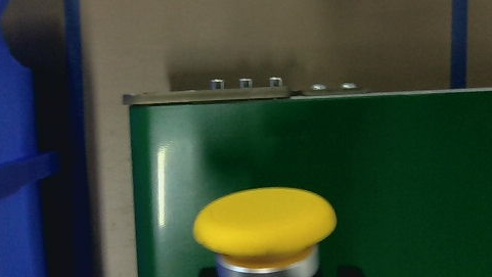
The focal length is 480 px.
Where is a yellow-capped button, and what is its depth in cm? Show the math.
Position in the image: (264, 227)
Edges: (195, 235), (336, 219)
Size in the image = √((336 - 195)² + (235 - 219)²) = 142 px
Physical size ≈ 4.5 cm
Depth = focal length × physical size / size in the image = 480 × 4.5 / 142 = 15.2 cm
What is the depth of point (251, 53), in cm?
30.4
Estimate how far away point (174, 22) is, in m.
0.301
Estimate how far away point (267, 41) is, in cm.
30.3
